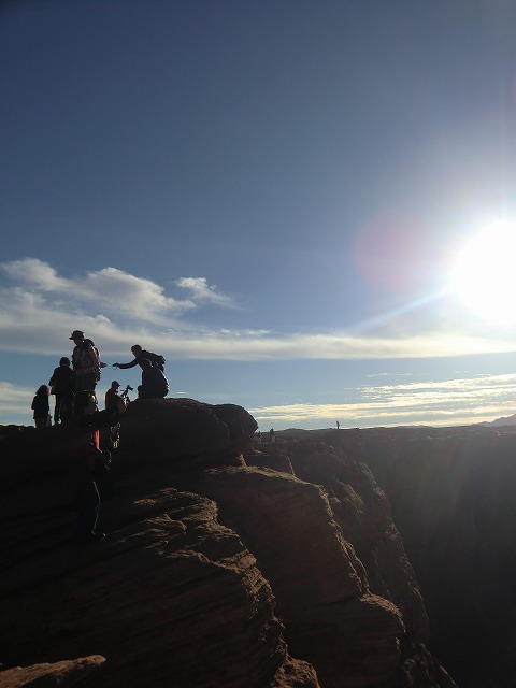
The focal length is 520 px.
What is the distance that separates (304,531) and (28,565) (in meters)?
6.90

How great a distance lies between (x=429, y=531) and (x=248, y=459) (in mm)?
30046

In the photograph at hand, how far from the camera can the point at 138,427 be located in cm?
1362

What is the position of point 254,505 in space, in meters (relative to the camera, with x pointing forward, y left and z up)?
(13.13, 0.10, -4.09)

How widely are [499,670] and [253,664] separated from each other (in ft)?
90.2

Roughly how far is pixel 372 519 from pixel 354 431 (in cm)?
1975

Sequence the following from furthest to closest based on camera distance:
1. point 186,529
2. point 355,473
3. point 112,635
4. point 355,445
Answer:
point 355,445 > point 355,473 > point 186,529 > point 112,635

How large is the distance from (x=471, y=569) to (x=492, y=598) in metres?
2.91

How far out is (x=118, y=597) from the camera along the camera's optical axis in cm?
898

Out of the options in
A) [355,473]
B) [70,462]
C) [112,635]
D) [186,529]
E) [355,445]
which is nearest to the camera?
[112,635]

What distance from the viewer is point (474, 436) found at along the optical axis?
50.8 meters

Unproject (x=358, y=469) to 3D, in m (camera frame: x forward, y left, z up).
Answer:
(29.36, -5.68, -7.08)

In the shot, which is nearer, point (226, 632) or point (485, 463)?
point (226, 632)

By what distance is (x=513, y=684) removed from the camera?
28.8 m

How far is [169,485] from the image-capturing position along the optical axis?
503 inches

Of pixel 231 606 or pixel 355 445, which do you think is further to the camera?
pixel 355 445

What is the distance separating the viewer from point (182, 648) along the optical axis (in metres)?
9.12

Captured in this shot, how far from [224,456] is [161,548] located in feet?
17.2

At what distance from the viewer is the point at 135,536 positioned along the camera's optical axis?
391 inches

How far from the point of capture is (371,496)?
88.7 ft

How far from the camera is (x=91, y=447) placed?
386 inches

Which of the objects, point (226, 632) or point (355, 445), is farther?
point (355, 445)

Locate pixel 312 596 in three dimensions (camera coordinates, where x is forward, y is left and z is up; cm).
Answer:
(1304, -136, -633)
